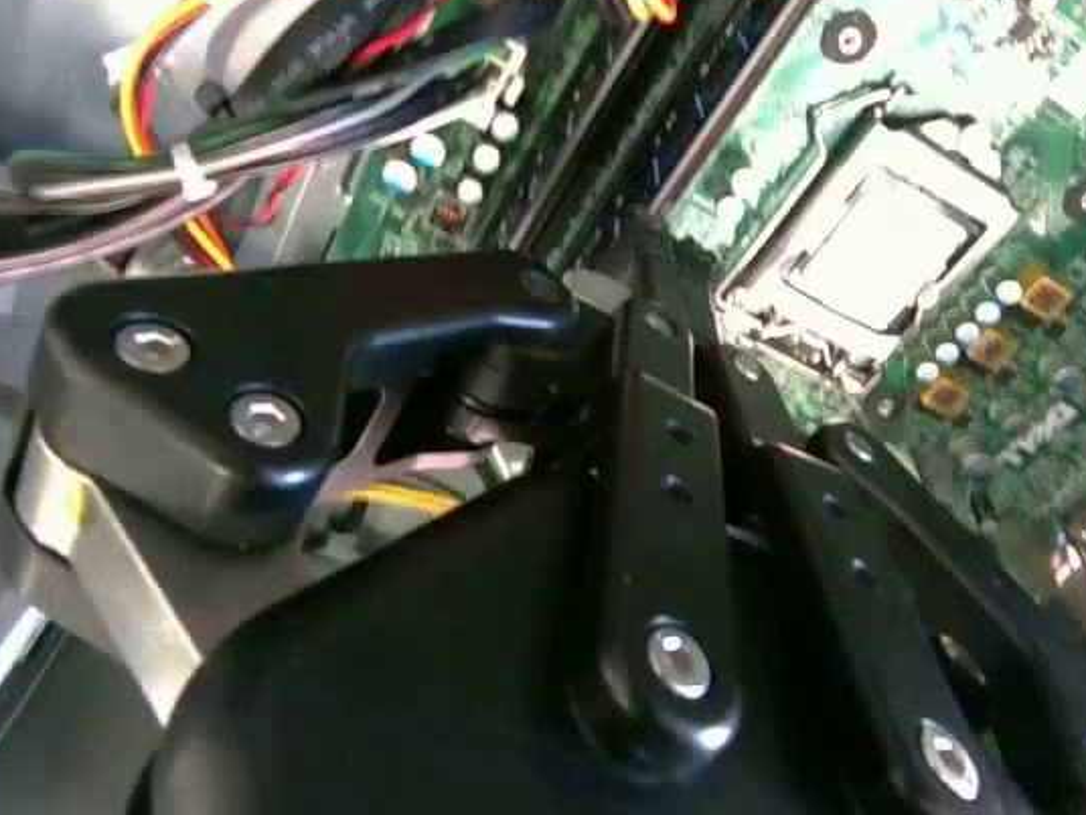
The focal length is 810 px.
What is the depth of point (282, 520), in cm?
7.0
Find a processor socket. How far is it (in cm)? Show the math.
Position in the image: (894, 221)
Endpoints: (772, 352), (952, 156)
Span in the image = √((952 - 772)² + (352 - 156)²) = 266 px
True span ≈ 6.5 cm
Distance from the camera = focal length × true span / span in the image = 810 × 6.5 / 266 = 19.8 cm
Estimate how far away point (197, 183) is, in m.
0.120
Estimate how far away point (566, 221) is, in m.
0.191
